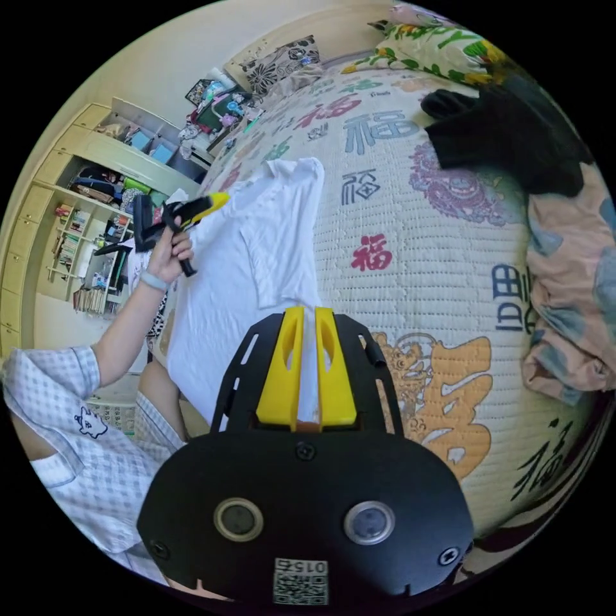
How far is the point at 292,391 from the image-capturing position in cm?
6.9

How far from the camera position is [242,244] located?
324mm

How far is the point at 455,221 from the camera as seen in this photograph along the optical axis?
0.458 ft

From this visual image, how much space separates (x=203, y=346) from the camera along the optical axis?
351mm

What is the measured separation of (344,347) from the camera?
8.7cm

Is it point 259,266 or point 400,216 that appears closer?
point 400,216

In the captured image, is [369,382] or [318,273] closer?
[369,382]

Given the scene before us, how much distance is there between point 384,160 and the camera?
7.65 inches

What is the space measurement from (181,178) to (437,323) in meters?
3.009

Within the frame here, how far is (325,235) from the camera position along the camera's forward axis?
22.8cm

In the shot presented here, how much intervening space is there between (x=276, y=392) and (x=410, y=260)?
17.6 centimetres

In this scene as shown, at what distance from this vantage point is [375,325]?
0.574ft

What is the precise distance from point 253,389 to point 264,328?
1.49 inches

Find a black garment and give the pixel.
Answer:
[500,135]

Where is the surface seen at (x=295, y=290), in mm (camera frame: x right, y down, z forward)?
(-14, -28, 234)

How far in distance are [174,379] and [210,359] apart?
0.266 metres

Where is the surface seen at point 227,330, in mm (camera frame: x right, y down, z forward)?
(-141, 32, 305)
